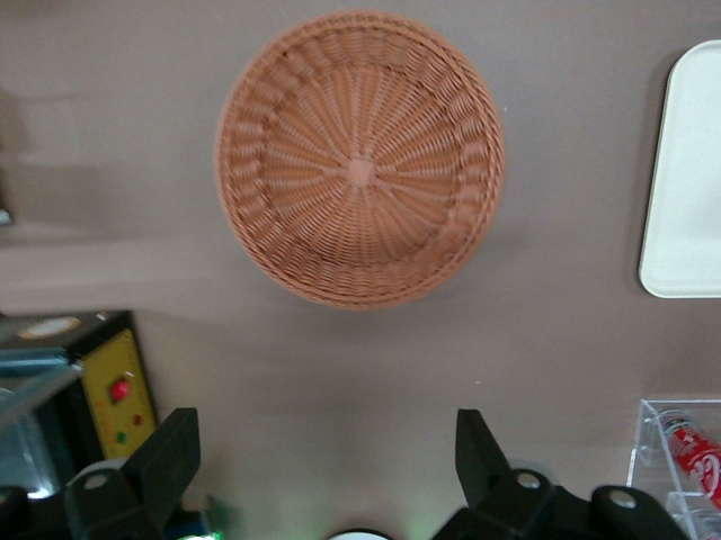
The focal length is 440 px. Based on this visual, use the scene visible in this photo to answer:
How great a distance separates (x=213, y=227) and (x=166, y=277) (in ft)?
0.310

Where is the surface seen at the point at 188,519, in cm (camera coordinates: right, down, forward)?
(-26.0, 36.2, 64.4)

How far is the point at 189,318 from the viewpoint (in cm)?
56.7

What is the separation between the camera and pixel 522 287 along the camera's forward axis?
0.517 m

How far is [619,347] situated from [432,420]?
9.80 inches

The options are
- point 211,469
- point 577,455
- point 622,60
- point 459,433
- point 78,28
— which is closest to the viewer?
point 459,433

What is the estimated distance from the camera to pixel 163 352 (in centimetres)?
58.4

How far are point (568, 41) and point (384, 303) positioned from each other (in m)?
0.328

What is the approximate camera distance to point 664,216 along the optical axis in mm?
479

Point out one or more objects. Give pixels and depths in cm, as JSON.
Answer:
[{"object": "yellow-panelled box", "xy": [114, 394], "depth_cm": 52.0}, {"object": "basket", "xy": [361, 158], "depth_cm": 48.0}]

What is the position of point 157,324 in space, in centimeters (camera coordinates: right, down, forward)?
(-27.2, 6.4, 57.3)

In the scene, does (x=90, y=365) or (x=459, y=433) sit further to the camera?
(x=90, y=365)

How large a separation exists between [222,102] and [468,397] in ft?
1.523

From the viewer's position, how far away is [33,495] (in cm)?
48.8

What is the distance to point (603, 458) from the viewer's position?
0.574 metres

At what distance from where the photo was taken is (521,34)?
1.452ft

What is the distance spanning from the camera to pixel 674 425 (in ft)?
1.708

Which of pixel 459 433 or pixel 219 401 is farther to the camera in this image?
pixel 219 401
